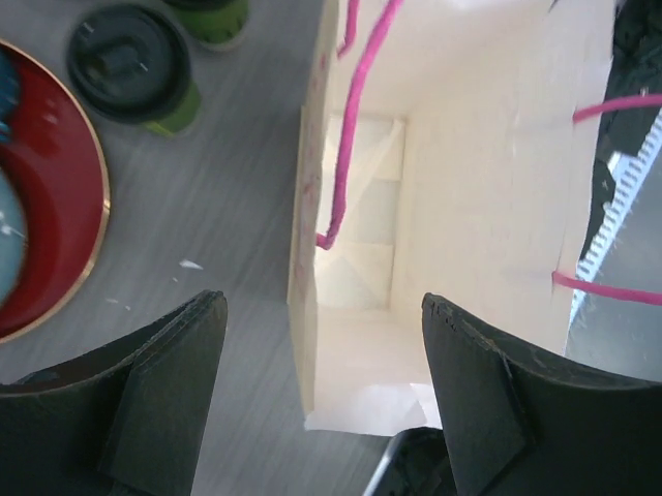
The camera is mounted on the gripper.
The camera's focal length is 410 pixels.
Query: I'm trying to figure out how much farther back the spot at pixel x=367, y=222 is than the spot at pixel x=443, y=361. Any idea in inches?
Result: roughly 12.4 in
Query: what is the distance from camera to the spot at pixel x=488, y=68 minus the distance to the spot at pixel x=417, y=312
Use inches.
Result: roughly -4.1 in
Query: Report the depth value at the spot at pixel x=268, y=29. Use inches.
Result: roughly 16.4 in
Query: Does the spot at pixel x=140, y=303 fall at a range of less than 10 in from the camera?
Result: no
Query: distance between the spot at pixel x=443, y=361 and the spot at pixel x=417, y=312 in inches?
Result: roughly 9.5 in
